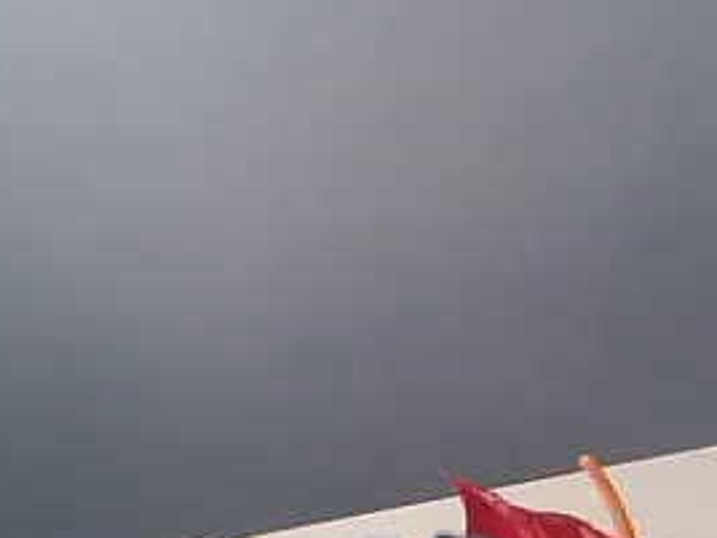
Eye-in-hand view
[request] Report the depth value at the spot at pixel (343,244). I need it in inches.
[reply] about 41.1 in
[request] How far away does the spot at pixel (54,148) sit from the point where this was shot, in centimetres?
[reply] about 107.6 cm
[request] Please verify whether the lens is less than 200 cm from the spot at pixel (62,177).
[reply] yes
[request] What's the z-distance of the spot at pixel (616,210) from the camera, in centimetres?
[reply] about 97.5 cm
